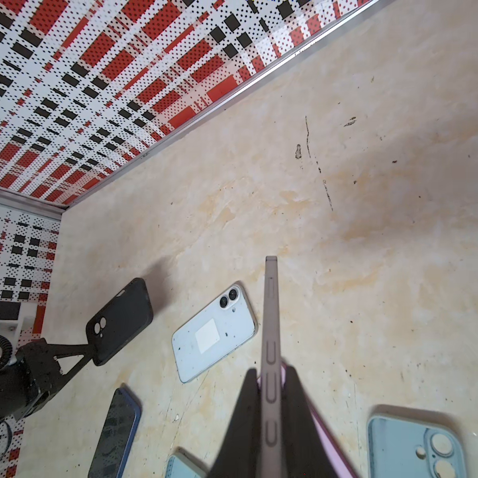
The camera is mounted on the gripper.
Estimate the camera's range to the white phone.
It's roughly 36.4 cm from the lens.
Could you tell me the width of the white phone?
Just about 7.2 cm.
